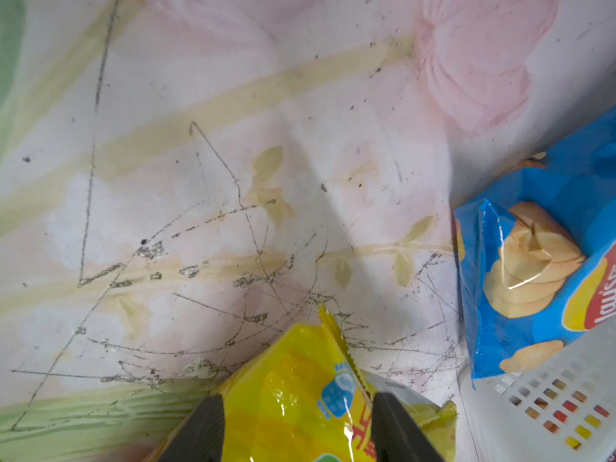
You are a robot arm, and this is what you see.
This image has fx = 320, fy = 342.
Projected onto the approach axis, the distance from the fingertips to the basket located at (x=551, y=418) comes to 8.3 cm.
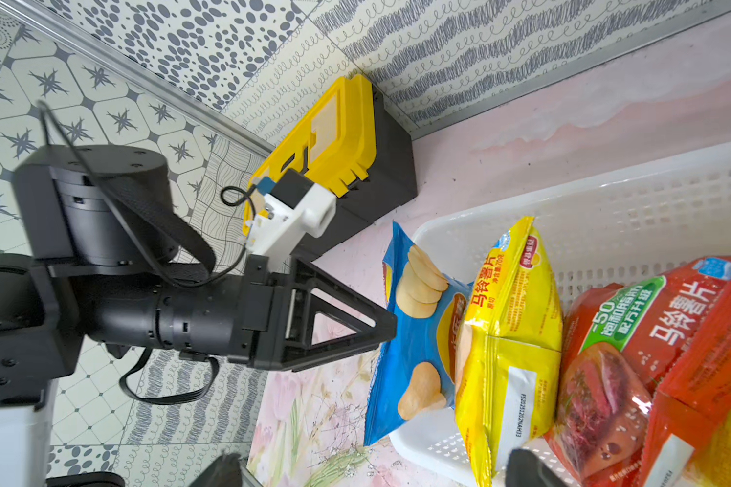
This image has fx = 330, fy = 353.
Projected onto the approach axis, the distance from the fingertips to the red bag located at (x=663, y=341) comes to 8.5 cm.
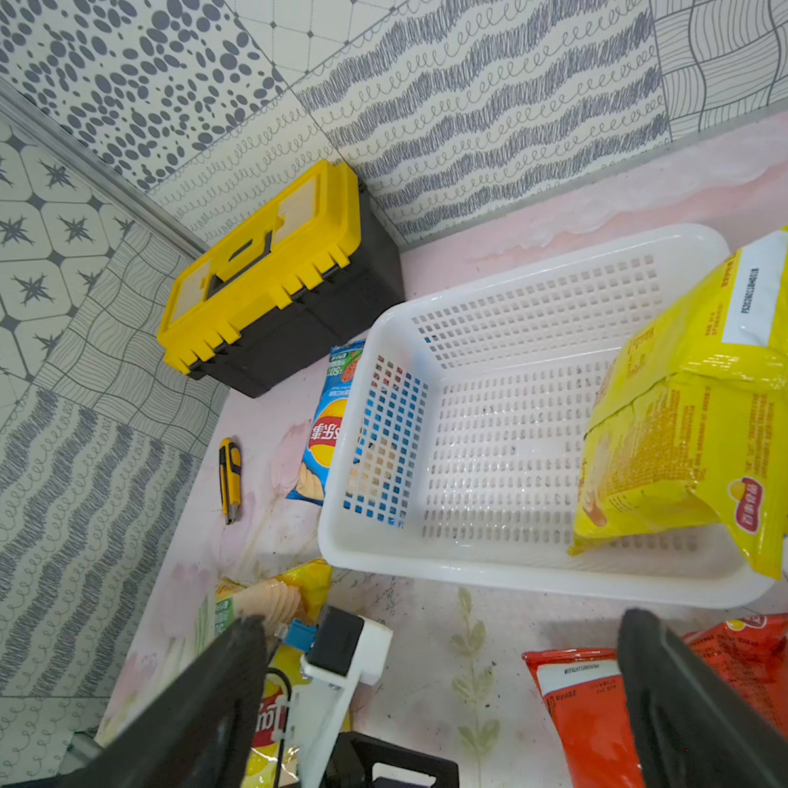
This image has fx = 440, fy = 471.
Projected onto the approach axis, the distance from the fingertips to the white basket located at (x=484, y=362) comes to 41.6 cm.
